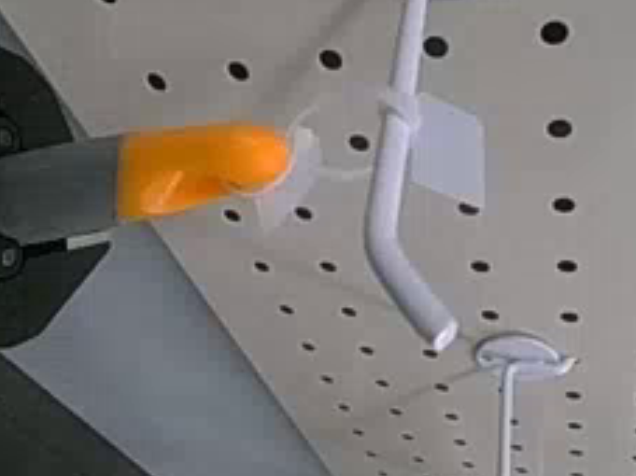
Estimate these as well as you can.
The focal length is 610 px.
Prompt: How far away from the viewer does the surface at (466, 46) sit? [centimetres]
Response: 14.9 centimetres

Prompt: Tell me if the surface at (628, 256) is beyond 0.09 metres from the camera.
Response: yep

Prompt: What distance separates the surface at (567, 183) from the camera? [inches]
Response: 6.8 inches

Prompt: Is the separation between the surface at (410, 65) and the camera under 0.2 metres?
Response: yep

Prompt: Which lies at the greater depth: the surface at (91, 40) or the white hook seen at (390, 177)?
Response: the surface at (91, 40)

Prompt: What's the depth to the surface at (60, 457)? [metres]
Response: 0.540 metres

